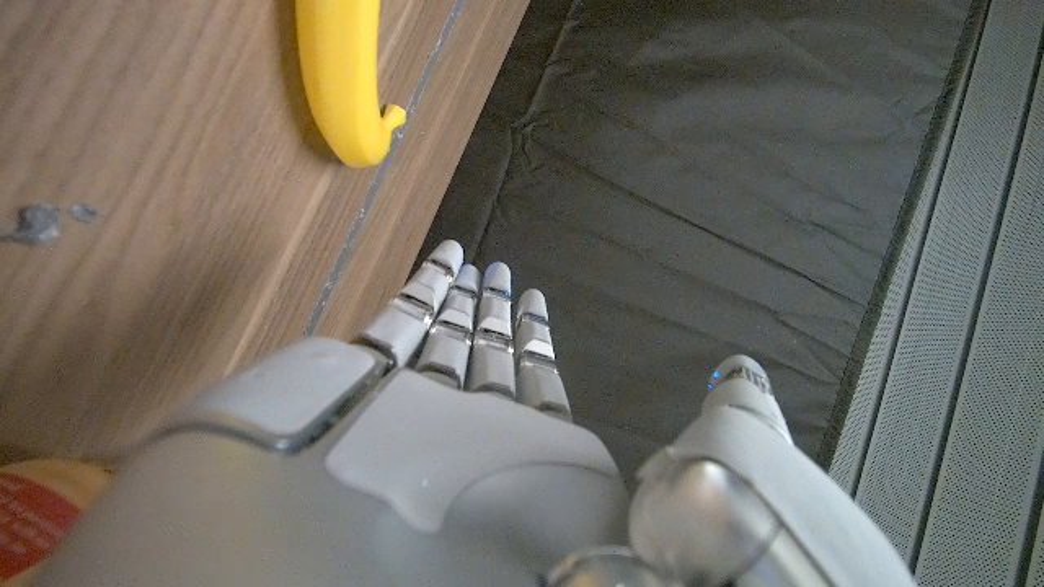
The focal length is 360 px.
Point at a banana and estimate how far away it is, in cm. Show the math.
Pixel: (335, 66)
Endpoints: (303, 90), (376, 73)
Span in the image = √((376 - 303)² + (90 - 73)²) = 75 px
Real span ≈ 3.8 cm
Depth = focal length × real span / span in the image = 360 × 3.8 / 75 = 18.2 cm
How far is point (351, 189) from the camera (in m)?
0.296
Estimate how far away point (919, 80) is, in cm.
73.9
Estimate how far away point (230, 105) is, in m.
0.161
